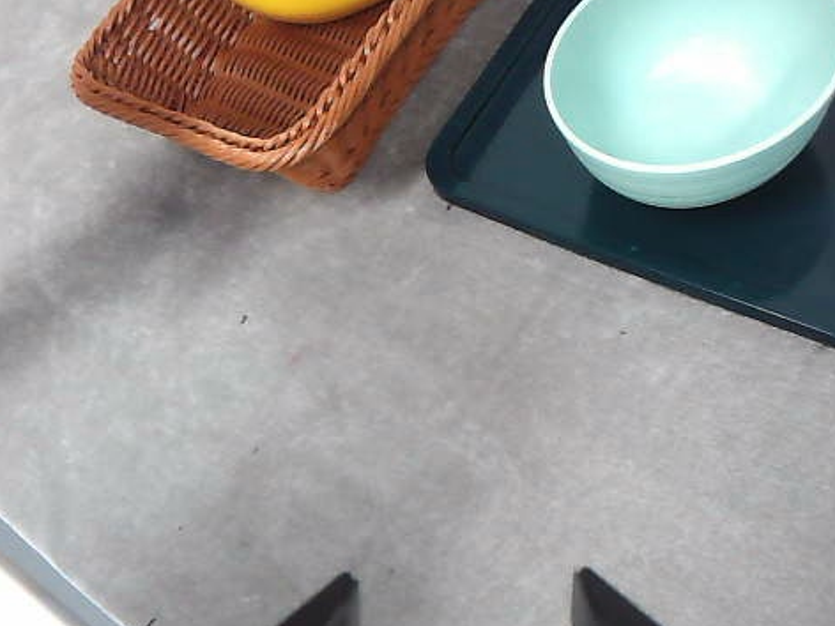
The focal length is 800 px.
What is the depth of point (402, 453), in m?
0.357
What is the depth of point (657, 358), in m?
0.340
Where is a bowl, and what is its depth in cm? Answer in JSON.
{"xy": [689, 91], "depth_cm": 37.7}
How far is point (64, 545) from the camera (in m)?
0.393
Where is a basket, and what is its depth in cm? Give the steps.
Position in the image: (264, 94)
Edges: (75, 87), (413, 87)
Apparent size = 413 - 75 = 338 px
True size ~ 18.4 cm
Distance = focal length * true size / apparent size = 800 * 18.4 / 338 = 43.6 cm
